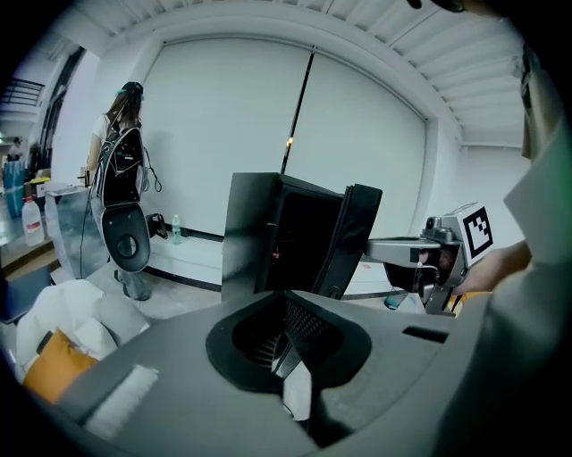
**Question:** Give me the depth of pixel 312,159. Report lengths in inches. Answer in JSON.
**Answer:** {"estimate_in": 43.0}

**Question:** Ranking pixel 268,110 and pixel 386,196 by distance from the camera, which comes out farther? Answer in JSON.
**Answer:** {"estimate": "pixel 386,196"}

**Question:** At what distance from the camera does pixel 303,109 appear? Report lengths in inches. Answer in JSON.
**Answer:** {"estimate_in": 37.6}

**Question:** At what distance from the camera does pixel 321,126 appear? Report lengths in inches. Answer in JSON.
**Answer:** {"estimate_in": 39.9}

